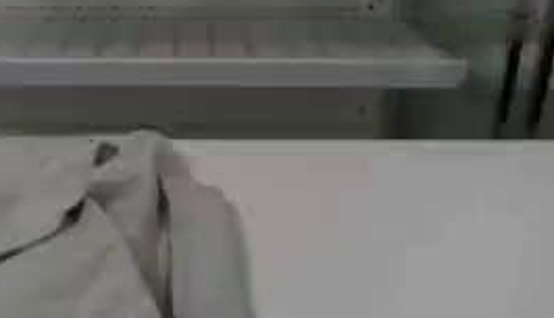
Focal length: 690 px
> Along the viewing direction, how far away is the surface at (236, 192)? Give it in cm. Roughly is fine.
Somewhere near 42cm.
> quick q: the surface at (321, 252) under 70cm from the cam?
Yep
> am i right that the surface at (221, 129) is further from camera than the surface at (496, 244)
Yep
